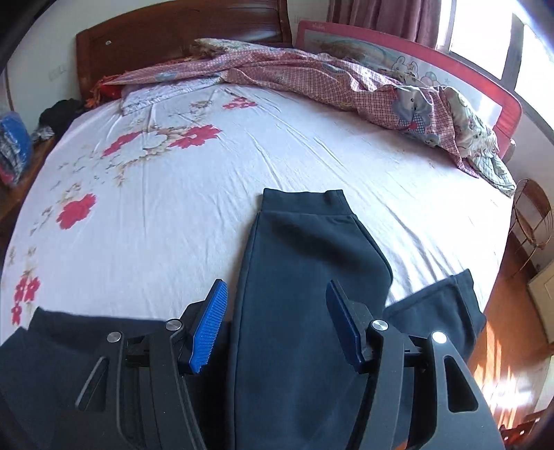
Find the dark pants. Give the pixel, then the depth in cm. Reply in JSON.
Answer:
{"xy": [304, 277], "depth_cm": 22.0}

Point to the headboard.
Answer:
[173,30]

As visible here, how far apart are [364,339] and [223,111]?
0.593 meters

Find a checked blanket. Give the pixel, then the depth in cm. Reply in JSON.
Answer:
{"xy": [329, 80], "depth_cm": 53.6}

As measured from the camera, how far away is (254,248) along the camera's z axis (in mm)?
233

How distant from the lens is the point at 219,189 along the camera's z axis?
1.007 feet

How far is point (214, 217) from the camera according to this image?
0.273m

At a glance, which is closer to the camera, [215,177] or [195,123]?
[215,177]

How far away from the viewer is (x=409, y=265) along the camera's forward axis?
0.243 meters

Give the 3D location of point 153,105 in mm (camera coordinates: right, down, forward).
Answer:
(-447, -460, 587)

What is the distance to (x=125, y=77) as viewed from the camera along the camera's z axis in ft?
2.290

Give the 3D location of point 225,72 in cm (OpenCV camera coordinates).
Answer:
(-21.9, -68.9, 72.0)

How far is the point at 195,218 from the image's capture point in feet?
0.885

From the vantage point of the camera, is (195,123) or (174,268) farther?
(195,123)

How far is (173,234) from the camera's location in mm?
253

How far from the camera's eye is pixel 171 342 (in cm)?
6.3

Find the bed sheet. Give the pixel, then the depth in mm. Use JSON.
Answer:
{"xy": [173, 179], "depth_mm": 318}

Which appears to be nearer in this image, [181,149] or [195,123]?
[181,149]

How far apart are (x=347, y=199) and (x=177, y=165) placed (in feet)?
0.972

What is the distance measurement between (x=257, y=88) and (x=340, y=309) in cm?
79.7

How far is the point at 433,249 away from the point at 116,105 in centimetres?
123.1
